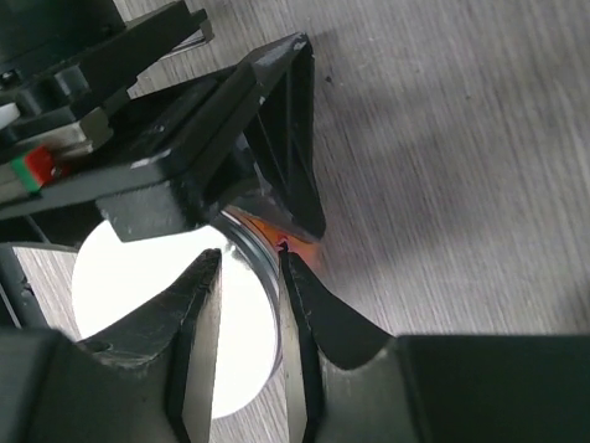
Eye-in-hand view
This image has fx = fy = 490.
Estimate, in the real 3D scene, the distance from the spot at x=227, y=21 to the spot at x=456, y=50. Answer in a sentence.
I'd say 91 millimetres.
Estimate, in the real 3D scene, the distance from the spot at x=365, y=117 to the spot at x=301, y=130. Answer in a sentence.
I'd say 32 millimetres.
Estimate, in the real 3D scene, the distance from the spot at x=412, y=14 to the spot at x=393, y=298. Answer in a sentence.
I'd say 116 millimetres.
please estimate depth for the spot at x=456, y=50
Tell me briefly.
Depth: 180 millimetres.
